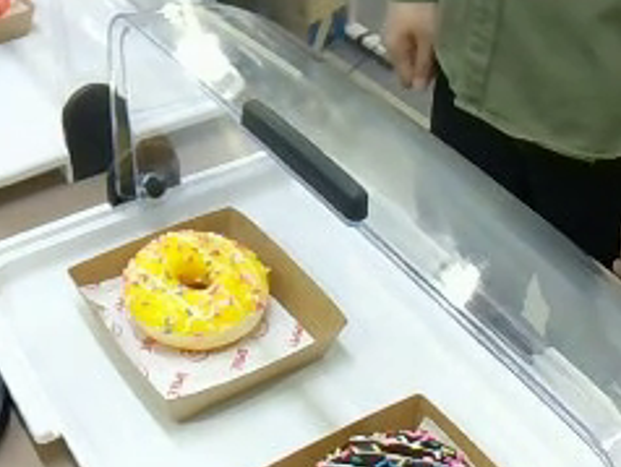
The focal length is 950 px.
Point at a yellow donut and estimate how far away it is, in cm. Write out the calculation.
Position in the image: (196, 290)
Edge pixels: (126, 289), (267, 289)
Span in the image = 267 − 126 = 141 px
Physical span ≈ 9.0 cm
Depth = focal length × physical span / span in the image = 950 × 9.0 / 141 = 60.6 cm
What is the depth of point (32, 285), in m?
0.652
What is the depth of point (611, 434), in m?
0.328
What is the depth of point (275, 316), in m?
0.611
